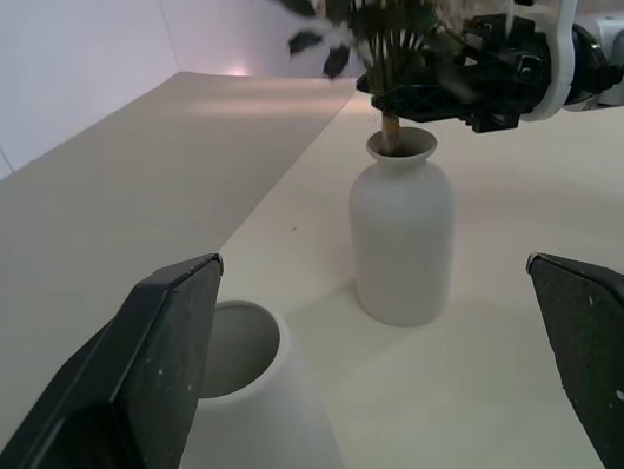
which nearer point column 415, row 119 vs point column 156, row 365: point column 156, row 365
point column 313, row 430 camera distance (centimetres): 22
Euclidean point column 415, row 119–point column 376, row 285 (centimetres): 12
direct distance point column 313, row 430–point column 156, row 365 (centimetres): 17
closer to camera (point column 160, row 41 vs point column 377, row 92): point column 377, row 92
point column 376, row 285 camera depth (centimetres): 34
